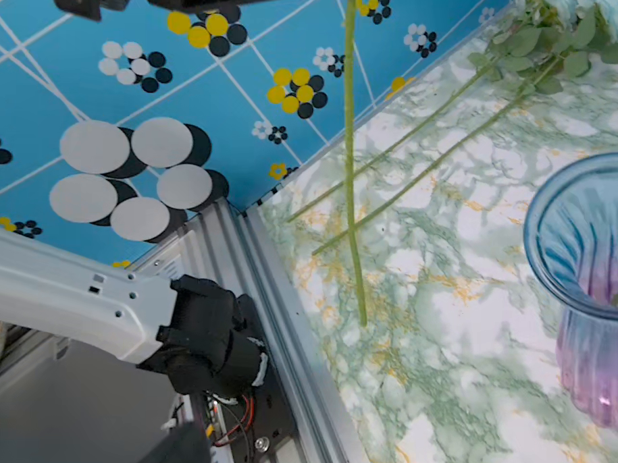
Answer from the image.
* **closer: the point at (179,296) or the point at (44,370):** point at (179,296)
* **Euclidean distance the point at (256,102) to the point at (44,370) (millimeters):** 474
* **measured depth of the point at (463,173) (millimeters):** 562
